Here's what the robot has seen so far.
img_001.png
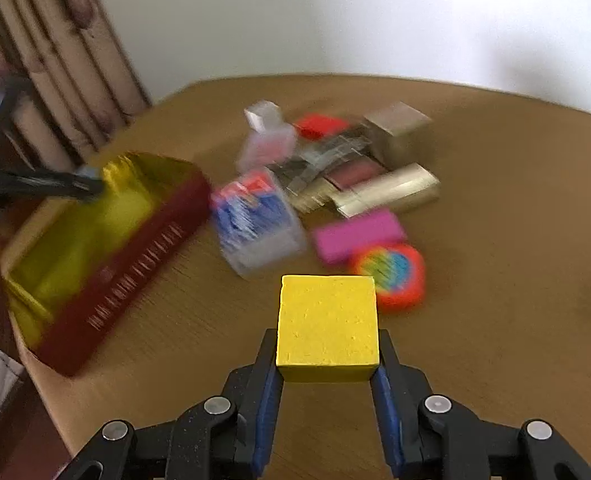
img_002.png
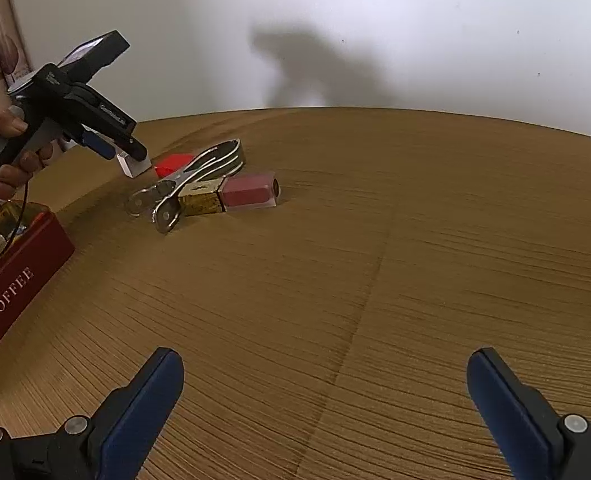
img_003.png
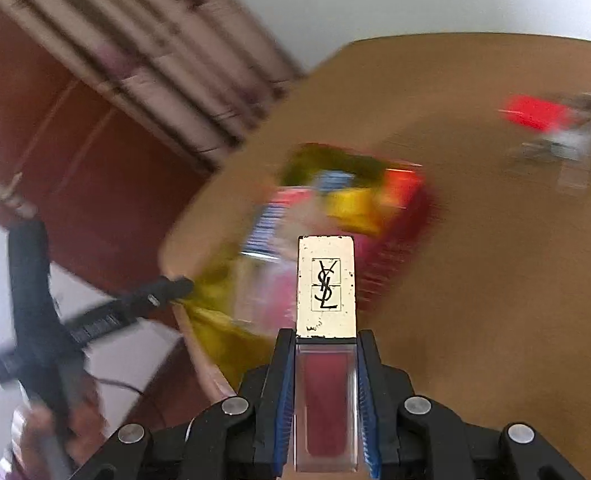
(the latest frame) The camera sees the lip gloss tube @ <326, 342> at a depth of 111 mm.
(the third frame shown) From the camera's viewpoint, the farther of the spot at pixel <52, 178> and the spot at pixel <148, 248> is the spot at pixel <148, 248>.
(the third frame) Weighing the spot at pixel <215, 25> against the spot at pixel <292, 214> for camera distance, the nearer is the spot at pixel <292, 214>.
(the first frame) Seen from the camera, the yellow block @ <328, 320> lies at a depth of 105 mm.
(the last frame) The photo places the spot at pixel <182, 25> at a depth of 796 mm.
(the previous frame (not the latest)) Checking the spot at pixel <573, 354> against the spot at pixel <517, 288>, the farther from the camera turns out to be the spot at pixel <517, 288>.
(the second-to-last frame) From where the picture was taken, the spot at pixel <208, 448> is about 136 mm away.
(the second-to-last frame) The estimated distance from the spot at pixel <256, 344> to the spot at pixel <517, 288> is 150 mm.
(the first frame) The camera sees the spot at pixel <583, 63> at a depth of 261 mm.
